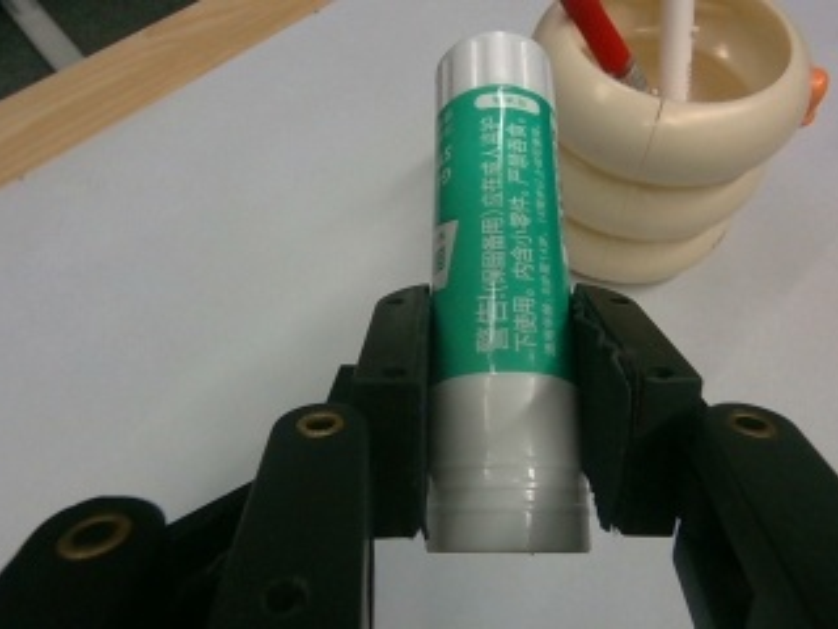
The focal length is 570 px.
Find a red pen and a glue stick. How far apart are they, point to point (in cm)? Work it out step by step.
Red pen: pixel (608, 45), depth ≈ 20.9 cm
Glue stick: pixel (506, 491), depth ≈ 8.2 cm
Difference across the image ≈ 13.5 cm
Depth difference = 20.9 − 8.2 = 12.7 cm
Straight-line distance = √(difference across the image² + depth difference²) = √(13.5² + 12.7²) = 18.5 cm
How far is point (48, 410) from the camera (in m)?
0.237
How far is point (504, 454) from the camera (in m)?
0.085
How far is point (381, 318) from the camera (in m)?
0.094
